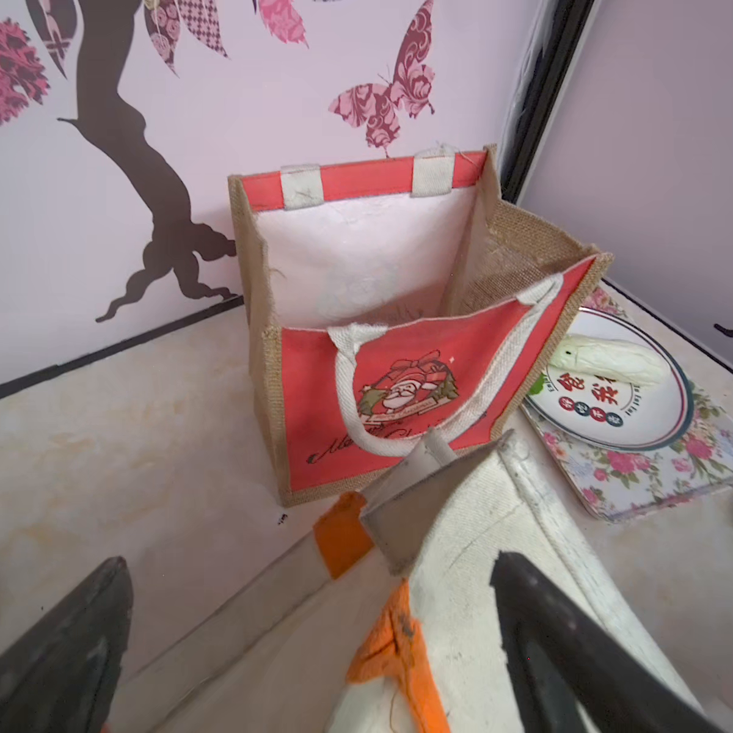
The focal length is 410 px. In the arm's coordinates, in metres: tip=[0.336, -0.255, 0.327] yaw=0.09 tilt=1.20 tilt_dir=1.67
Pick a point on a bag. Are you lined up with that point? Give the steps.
Bag: at (418, 291)
Going straight down, the gripper lands at: (316, 697)
Offset right in the image ≈ 0.127 m
Offset up in the image ≈ 0.344 m
Image right, in the arm's axes = (cos(yaw), sin(yaw)) = (cos(0.09), sin(0.09)) = (0.996, 0.090)
Image up, in the arm's axes = (-sin(yaw), cos(yaw)) = (-0.090, 0.996)
Move = offset right · image right + offset up · image up = 0.127 · (0.996, 0.090) + 0.344 · (-0.090, 0.996) = (0.096, 0.354) m
Target = tip + move = (0.336, -0.255) + (0.096, 0.354) = (0.432, 0.099) m
Length of the move = √(0.096² + 0.354²) = 0.367 m
Lined up (within 0.02 m)? 0.367 ≥ 0.02, so no
